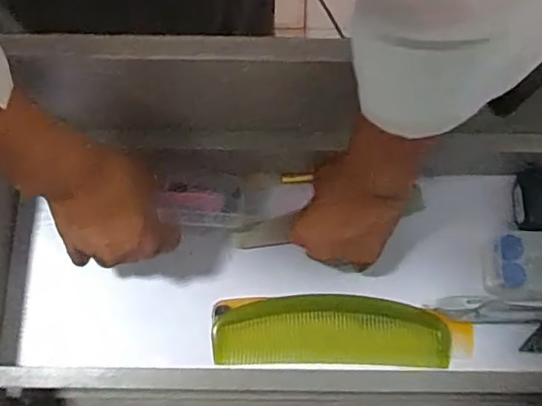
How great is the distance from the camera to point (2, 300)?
465 mm

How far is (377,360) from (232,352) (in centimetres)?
12.2

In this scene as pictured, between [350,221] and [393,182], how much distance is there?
0.04 meters

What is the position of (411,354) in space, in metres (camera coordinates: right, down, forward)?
(0.118, 0.126, 0.464)

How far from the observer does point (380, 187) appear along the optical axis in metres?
0.42

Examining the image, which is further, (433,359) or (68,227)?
(433,359)

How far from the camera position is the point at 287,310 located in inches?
18.74

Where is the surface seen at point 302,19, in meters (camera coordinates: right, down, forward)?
(0.064, -0.373, 1.127)

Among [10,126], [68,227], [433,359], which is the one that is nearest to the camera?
[10,126]

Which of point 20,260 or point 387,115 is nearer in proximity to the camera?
point 387,115

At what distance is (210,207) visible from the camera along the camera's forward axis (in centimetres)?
46.8

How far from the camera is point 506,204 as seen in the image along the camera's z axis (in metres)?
0.49

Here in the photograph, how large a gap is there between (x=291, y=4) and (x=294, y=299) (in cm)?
80.6

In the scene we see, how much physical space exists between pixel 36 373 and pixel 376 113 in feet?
1.04

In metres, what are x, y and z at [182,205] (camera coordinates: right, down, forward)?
(-0.075, 0.002, 0.465)

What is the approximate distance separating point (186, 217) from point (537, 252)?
0.29 m

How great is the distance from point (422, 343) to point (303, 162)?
0.605ft

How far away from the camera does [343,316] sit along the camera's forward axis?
0.48 m

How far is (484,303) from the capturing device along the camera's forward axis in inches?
17.04

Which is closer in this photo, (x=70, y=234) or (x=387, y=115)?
(x=387, y=115)

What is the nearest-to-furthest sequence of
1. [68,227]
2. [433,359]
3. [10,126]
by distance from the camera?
[10,126] < [68,227] < [433,359]

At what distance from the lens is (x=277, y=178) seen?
1.663 ft

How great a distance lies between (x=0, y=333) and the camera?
1.504 feet
